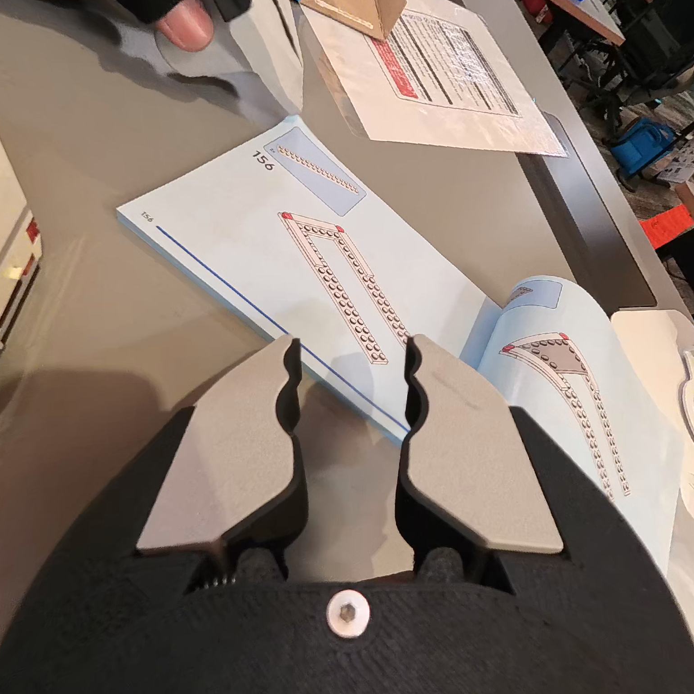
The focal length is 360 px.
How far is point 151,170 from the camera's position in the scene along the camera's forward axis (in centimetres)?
17.7

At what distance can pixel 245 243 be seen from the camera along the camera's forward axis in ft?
0.582

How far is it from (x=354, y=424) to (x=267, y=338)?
56 mm

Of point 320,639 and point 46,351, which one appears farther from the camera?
point 46,351

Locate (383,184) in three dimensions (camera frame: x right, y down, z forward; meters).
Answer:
(0.024, -0.109, 0.248)

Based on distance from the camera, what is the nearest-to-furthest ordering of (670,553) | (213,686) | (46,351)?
(213,686) → (46,351) → (670,553)

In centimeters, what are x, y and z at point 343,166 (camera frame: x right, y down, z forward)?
(-0.3, -11.4, 23.4)

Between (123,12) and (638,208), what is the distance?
3778mm

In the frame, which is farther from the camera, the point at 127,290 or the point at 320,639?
the point at 127,290

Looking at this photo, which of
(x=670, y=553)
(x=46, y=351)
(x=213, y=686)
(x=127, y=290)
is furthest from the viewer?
(x=670, y=553)

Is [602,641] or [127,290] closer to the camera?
[602,641]

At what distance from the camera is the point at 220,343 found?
0.156 m

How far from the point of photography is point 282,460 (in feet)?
0.254

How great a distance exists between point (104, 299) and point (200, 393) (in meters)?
0.052

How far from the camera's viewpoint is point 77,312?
0.139m

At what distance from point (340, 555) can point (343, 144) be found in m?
0.242

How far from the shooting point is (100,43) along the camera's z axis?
0.194 metres

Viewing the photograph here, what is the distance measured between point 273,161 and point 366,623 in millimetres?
218

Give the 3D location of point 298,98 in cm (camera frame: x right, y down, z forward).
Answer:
(-2.7, -13.8, 20.8)

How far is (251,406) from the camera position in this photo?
0.093 m

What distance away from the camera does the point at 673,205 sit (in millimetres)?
3324

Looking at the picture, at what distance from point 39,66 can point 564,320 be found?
0.277 meters

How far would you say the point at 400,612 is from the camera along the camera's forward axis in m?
0.048
